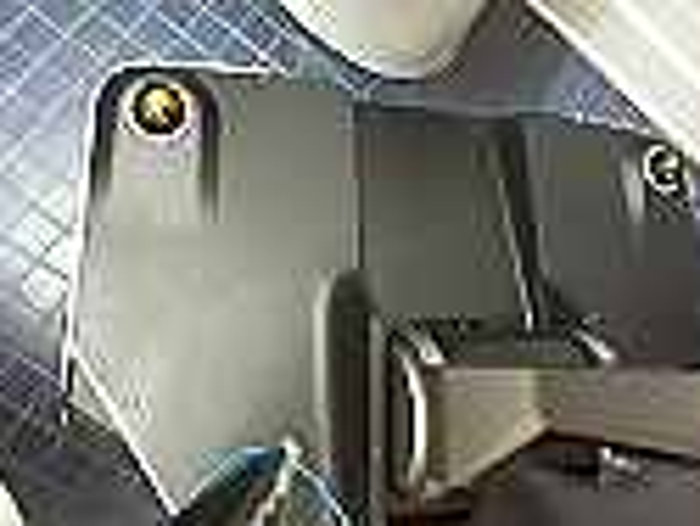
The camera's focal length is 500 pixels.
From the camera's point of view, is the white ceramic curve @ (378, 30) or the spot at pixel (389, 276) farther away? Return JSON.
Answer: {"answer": "white ceramic curve @ (378, 30)"}
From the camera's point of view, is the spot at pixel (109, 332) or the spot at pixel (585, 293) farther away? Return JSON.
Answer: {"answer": "spot at pixel (585, 293)"}
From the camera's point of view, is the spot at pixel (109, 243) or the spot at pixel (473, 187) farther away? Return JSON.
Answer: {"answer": "spot at pixel (473, 187)"}
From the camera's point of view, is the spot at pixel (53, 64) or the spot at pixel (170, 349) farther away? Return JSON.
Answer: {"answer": "spot at pixel (53, 64)"}
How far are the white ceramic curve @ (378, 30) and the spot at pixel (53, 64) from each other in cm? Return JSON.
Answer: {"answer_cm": 45}
